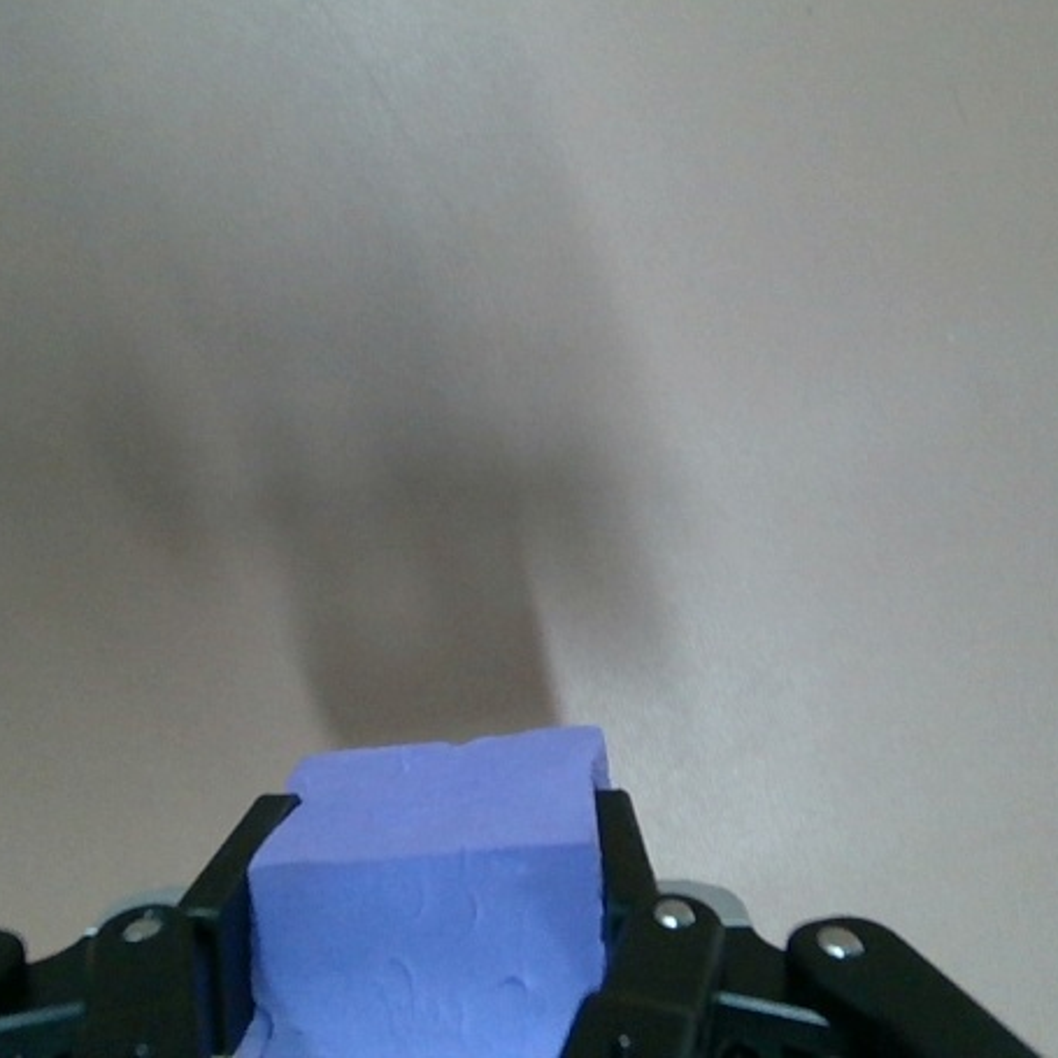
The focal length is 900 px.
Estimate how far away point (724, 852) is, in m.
0.261
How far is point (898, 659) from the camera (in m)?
0.260
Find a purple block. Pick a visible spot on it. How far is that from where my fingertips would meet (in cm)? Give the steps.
Where the fingertips would meet: at (441, 831), depth: about 16.4 cm
Purple block: at (431, 882), depth: about 12.3 cm
Ahead = object depth - fingertip depth = 12.3 - 16.4 = -4.1 cm
Right of the fingertips: about 0.1 cm
Down from the fingertips: about -0.8 cm
Total distance = sqrt(ahead^2 + right^2 + down^2) = sqrt((-4.1)^2 + 0.1^2 + (-0.8)^2) = 4.2 cm
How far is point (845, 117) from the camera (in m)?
0.265
